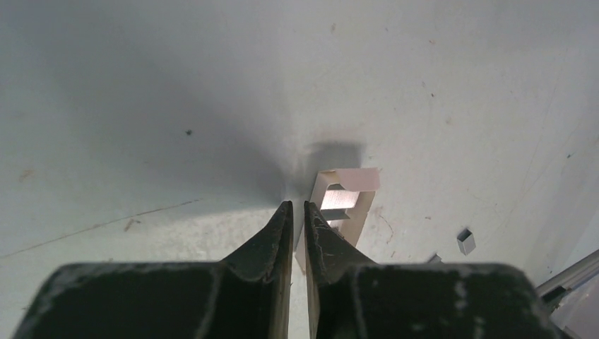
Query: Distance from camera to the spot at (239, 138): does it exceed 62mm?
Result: yes
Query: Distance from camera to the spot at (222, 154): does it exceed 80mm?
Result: yes
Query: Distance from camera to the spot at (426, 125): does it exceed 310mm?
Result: no
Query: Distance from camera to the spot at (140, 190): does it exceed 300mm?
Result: no
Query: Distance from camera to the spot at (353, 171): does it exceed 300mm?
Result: no
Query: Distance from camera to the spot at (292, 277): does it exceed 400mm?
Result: no
